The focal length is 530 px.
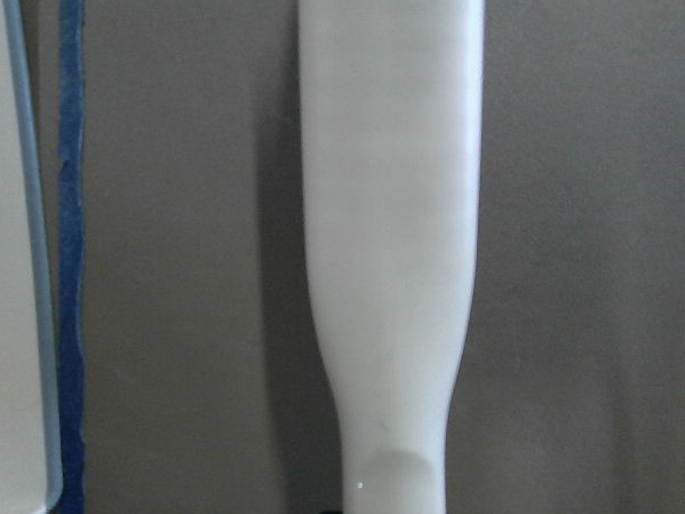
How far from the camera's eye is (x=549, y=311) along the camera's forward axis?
0.188 meters

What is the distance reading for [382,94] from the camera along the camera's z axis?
122 mm

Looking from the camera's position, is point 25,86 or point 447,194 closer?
point 447,194

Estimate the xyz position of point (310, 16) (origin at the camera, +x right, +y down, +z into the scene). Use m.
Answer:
(-0.008, -0.058, 0.129)

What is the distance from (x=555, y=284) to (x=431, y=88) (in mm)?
98

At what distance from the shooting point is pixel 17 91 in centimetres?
19.6

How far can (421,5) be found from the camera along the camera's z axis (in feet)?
0.399

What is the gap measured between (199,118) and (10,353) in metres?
0.113

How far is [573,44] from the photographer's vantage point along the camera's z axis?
18.7cm

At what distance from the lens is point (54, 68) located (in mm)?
196

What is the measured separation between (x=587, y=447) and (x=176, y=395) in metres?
0.149

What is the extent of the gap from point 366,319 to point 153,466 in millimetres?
123

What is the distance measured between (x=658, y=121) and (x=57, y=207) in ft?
0.717

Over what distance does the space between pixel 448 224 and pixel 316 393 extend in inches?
3.75

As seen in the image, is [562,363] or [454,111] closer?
[454,111]

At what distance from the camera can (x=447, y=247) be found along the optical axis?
12.5 centimetres

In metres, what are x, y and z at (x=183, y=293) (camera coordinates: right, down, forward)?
(-0.059, 0.014, 0.195)

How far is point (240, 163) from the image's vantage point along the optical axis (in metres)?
0.193

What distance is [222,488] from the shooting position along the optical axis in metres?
0.194

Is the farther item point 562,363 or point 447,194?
point 562,363

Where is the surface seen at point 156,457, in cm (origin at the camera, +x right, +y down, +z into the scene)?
(-6.9, 7.4, 19.6)
